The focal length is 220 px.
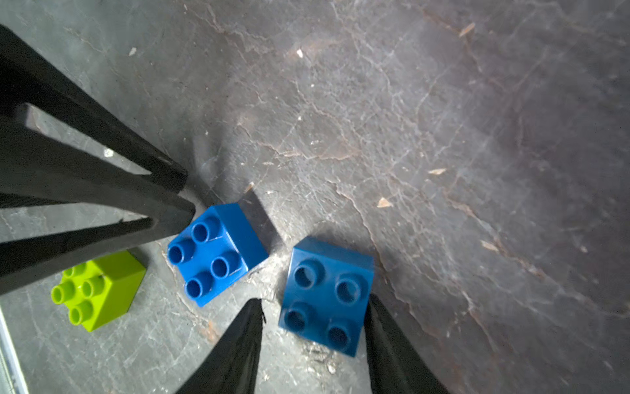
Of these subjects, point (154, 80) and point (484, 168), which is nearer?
point (484, 168)

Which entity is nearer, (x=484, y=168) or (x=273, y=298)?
(x=484, y=168)

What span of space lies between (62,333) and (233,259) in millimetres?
162

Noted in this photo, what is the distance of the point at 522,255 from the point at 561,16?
84 millimetres

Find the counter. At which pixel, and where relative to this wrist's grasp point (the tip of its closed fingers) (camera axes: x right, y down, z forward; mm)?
(443,136), offset (55, -72, -4)

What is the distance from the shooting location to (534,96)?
0.08 m

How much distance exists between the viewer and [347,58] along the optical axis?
10.1cm

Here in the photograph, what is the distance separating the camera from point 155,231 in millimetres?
98

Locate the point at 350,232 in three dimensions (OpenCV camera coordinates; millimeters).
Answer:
(18, 17, 101)

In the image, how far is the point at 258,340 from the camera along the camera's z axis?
0.09m

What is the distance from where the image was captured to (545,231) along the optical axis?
8.3 cm

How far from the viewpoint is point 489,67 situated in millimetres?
87

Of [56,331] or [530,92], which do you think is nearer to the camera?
[530,92]

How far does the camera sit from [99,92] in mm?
142

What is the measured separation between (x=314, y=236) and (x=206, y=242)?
0.155ft

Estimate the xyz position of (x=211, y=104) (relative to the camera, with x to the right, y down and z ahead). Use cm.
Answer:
(-5.3, -4.4, 12.0)

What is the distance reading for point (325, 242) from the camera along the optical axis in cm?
10.2

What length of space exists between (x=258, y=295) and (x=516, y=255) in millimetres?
113
